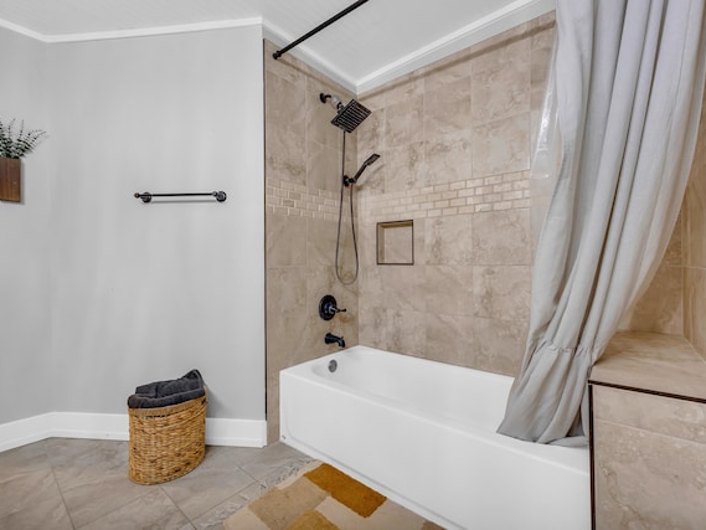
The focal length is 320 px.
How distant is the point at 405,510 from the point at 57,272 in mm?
2182

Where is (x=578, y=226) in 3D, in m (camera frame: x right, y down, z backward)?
(0.70, -0.12, -0.98)

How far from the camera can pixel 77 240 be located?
1806 millimetres

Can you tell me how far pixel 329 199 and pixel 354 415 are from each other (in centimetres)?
135

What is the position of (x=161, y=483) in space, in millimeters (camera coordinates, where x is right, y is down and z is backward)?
(-862, 987, -1435)

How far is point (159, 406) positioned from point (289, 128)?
1610 millimetres

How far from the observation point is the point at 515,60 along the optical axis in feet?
5.51

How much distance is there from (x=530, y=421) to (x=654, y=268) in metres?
0.60

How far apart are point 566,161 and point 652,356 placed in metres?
0.68

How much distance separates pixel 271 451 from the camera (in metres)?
1.69

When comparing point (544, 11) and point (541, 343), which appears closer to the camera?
point (541, 343)

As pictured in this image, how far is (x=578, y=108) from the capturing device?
2.94 feet

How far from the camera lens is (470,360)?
1.86 m

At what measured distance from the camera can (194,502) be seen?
132cm

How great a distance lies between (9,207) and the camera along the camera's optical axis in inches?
67.0

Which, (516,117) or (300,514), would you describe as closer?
(300,514)

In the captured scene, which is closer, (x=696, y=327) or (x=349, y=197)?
(x=696, y=327)

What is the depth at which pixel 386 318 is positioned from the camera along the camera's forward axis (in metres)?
2.24

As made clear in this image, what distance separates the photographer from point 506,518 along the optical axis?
1.03 metres

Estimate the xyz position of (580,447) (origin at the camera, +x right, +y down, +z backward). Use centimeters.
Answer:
(72, 58, -100)

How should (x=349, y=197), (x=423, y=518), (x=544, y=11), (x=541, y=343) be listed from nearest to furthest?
(x=541, y=343) < (x=423, y=518) < (x=544, y=11) < (x=349, y=197)

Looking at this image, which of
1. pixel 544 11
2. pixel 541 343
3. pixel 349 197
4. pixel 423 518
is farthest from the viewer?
pixel 349 197

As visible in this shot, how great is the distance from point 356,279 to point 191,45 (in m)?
1.73
